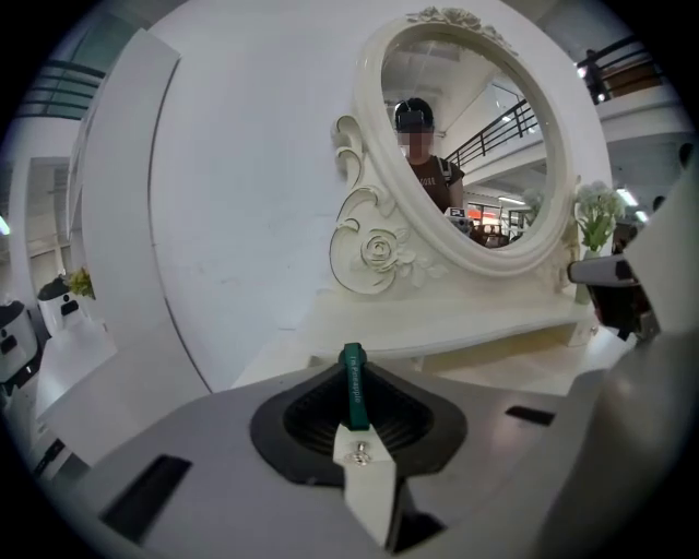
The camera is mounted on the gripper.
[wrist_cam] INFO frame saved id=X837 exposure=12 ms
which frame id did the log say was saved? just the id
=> X837
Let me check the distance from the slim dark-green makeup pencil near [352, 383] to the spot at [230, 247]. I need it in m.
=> 0.39 m
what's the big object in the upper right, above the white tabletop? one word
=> Mirror
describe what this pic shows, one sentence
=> A gripper holds a slim dark-green item in front of a white vanity with an ornate oval mirror, which reflects a person wearing headgear, with flowers to the right.
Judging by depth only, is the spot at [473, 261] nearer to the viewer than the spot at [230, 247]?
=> yes
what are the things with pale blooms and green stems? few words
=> a bunch of flowers
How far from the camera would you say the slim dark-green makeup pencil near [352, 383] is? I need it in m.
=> 0.10 m
